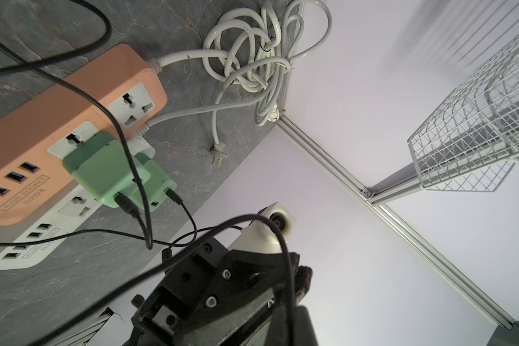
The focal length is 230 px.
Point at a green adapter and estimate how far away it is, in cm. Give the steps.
Position in the image: (96, 164)
Opposite edges: (83, 143), (119, 192)
Apparent size = √((119 − 83)² + (192 − 143)²) = 61 px
Physical size ≈ 4.8 cm
Depth = focal length × physical size / apparent size = 230 × 4.8 / 61 = 18.1 cm
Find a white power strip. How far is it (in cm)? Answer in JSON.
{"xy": [69, 208], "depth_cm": 21.8}
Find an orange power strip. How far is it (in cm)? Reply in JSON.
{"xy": [13, 174], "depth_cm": 16.1}
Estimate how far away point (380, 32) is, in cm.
37.4
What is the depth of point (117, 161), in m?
0.185
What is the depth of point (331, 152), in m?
0.746
